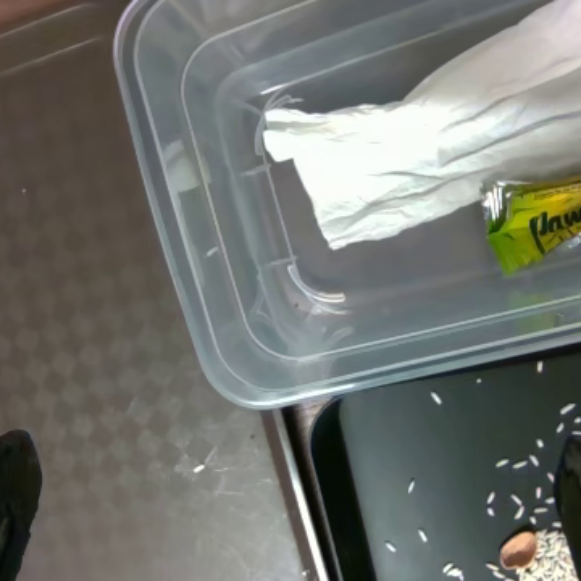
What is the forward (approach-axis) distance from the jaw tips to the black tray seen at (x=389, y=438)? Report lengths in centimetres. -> 13.6 centimetres or so.
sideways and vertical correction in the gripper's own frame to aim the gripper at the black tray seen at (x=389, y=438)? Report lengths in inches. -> Go 1.9 inches right and 4.2 inches down.
